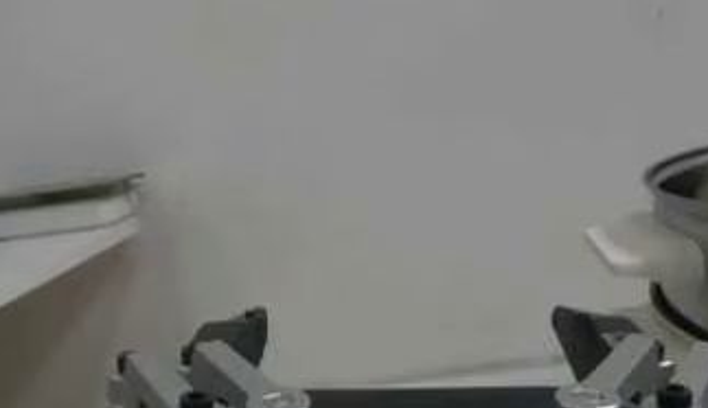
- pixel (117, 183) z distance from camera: 0.669 m
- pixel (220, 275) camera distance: 0.733 m
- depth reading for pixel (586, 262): 0.701 m
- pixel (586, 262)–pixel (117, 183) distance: 0.450 m
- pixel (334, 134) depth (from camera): 0.696 m
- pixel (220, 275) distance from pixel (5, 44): 0.310 m
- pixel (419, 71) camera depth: 0.678 m
